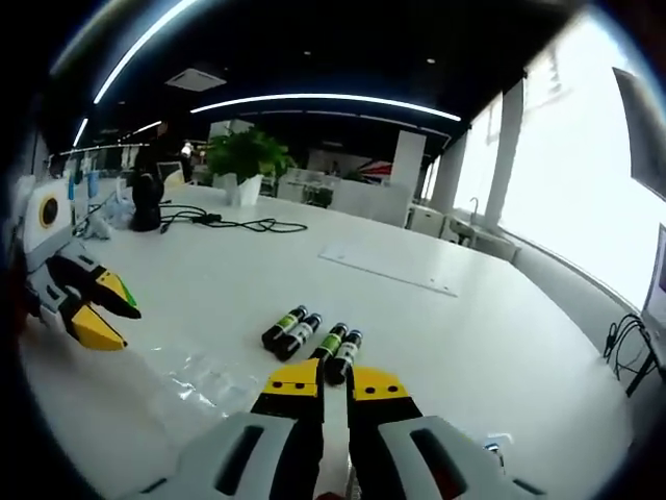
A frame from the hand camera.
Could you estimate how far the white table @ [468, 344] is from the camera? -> 0.253 meters
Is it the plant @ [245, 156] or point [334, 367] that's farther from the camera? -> the plant @ [245, 156]
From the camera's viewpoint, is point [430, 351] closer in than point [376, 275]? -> yes
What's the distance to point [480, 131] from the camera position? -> 2.635 meters
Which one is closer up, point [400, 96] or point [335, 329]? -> point [335, 329]
